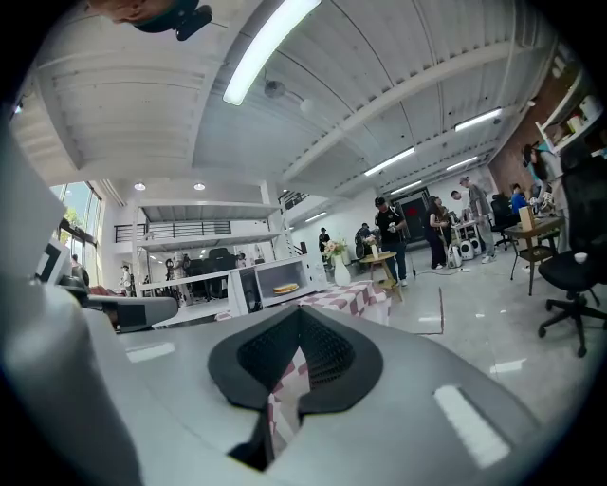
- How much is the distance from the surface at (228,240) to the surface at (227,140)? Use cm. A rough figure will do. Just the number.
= 153
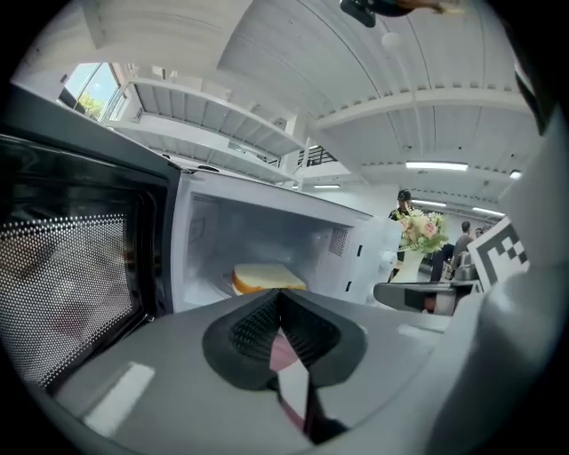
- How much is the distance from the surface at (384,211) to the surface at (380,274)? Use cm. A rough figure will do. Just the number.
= 403
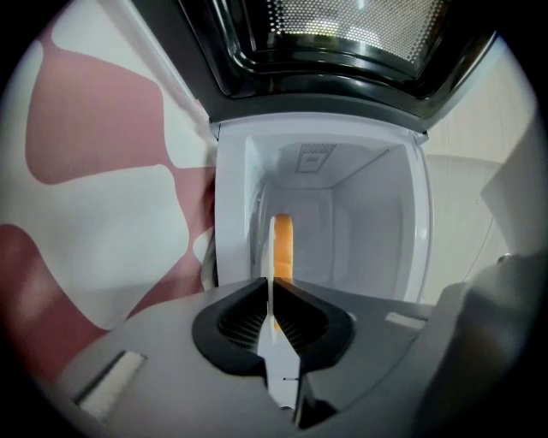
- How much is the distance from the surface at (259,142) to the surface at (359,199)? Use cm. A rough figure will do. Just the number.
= 20
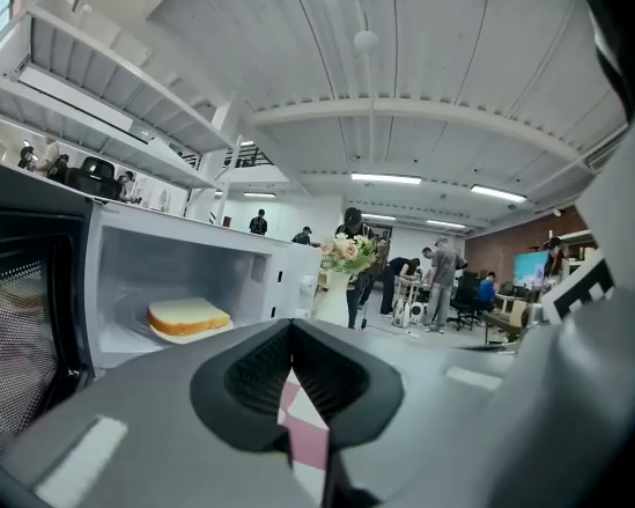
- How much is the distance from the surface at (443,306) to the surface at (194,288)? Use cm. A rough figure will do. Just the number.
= 365
